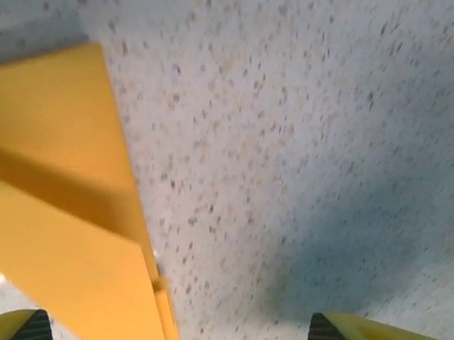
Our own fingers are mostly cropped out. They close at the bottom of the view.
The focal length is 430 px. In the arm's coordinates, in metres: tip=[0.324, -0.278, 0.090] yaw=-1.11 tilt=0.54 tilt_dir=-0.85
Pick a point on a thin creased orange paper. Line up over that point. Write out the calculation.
Thin creased orange paper: pixel (9, 152)
Where the gripper would land: (73, 205)
Error right in the picture ≈ -0.020 m
Error up in the picture ≈ 0.023 m
Picture right, in the arm's axes = (cos(yaw), sin(yaw)) = (cos(-1.11), sin(-1.11)) = (0.445, -0.896)
Picture up, in the arm's axes = (-sin(yaw), cos(yaw)) = (0.896, 0.445)
Move = error right * picture right + error up * picture up = -0.020 * (0.445, -0.896) + 0.023 * (0.896, 0.445) = (0.012, 0.028) m
New position = tip + move = (0.324, -0.278) + (0.012, 0.028) = (0.336, -0.250) m
Distance to move = sqrt(0.012^2 + 0.028^2) = 0.030 m
Lined up before moving (within 0.02 m)? 0.030 >= 0.02, so no
